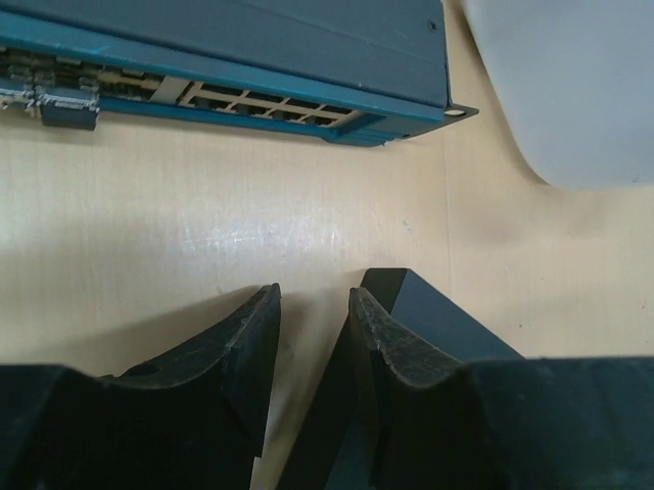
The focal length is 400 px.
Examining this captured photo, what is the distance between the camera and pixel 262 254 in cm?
15.0

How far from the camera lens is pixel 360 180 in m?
0.18

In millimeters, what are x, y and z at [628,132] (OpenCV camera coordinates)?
(146, -58, 193)

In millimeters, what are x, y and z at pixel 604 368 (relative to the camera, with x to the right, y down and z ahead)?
(23, 10, 34)

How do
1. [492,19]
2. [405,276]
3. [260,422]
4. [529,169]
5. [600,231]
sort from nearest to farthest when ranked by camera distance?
[260,422] < [405,276] < [492,19] < [529,169] < [600,231]

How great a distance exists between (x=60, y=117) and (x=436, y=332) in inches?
5.84

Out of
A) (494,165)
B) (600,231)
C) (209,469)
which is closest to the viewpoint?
(209,469)

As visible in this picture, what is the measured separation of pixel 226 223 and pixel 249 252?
0.045 feet

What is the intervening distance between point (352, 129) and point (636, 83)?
0.13 metres

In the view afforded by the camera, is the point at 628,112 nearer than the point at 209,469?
No

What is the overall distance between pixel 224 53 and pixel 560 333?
0.917ft

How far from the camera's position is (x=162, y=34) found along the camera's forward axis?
0.09 metres

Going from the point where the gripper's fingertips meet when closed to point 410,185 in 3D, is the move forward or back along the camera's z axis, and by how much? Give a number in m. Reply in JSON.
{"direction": "forward", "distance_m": 0.048}

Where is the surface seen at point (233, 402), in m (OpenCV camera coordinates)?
(-0.019, 0.030, 0.078)

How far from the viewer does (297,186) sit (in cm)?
16.1

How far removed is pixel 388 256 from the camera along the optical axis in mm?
187

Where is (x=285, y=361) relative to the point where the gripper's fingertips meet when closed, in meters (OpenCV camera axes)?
(-0.011, 0.027, 0.004)

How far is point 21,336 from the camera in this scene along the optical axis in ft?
0.36

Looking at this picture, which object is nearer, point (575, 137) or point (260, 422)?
point (260, 422)

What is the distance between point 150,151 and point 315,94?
0.187ft

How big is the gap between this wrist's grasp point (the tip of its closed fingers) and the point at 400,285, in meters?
0.04

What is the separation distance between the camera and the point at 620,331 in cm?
33.6

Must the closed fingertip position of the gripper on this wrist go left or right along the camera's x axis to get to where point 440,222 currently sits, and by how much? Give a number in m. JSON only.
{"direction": "right", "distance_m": 0.064}

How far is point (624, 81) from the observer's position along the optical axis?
179 millimetres

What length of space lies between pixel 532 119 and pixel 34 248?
0.785 feet

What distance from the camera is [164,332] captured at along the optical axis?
129mm

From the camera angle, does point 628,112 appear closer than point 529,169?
Yes
